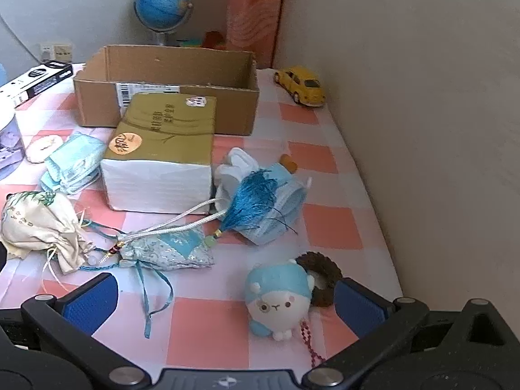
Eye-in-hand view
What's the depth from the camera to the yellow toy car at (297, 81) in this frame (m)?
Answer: It's roughly 0.503 m from the lens.
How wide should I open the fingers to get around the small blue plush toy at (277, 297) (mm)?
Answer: Looks like 43 mm.
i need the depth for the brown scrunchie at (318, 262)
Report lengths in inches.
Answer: It's roughly 10.3 in from the lens.
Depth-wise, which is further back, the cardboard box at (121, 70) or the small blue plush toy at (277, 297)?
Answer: The cardboard box lies farther out.
